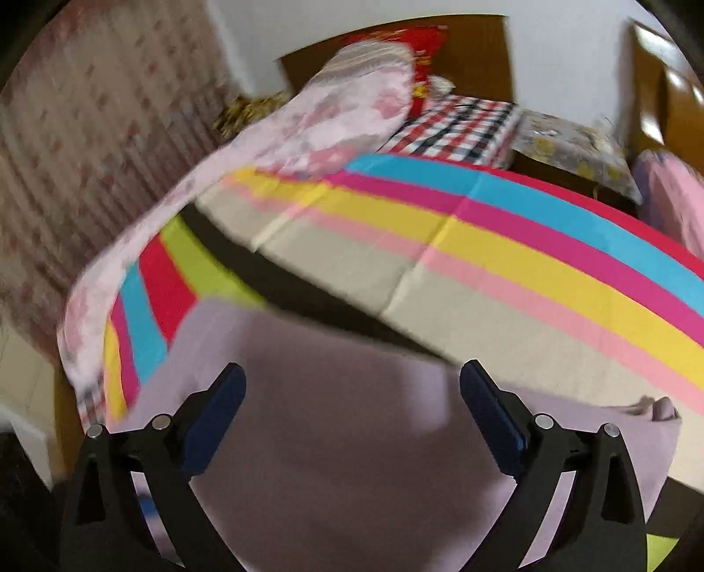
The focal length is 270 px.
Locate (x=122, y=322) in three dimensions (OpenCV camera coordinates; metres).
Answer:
(-0.371, 0.050, 0.318)

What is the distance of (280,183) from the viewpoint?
0.411m

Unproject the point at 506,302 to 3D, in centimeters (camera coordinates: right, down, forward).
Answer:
(11.7, 0.8, 18.6)

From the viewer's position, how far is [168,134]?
4.399ft

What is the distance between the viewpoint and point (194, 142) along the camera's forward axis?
153.3 cm

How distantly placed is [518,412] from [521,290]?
147 millimetres

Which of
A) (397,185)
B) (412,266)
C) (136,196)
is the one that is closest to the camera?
(412,266)

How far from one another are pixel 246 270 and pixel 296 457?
218 mm

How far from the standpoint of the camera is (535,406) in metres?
0.123

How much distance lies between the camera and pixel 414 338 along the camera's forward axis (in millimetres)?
189

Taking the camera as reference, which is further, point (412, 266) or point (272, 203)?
point (272, 203)

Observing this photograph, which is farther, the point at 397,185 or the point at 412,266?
the point at 397,185

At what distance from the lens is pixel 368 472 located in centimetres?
11.4

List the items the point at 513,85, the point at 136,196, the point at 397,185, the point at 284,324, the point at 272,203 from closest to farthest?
the point at 284,324 → the point at 397,185 → the point at 272,203 → the point at 513,85 → the point at 136,196

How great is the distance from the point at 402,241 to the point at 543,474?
22.8 cm

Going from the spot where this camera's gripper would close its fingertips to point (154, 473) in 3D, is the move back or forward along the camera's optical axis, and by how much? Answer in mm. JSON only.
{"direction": "back", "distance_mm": 88}

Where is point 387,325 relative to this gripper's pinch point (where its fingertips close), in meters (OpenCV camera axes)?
(0.024, -0.011, 0.072)

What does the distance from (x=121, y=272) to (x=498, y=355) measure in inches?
34.58

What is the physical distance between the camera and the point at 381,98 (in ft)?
2.552

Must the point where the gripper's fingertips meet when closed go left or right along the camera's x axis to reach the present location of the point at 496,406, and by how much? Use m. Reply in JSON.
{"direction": "right", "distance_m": 0.046}

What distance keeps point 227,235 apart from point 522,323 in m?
0.359

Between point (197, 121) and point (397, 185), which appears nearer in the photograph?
point (397, 185)

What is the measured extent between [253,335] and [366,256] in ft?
0.440

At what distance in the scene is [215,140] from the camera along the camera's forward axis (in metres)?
1.657

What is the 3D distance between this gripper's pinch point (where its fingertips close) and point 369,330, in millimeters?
75

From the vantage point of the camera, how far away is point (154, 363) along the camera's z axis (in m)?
0.242

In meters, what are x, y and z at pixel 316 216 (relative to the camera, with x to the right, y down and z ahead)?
(-0.045, -0.090, 0.316)
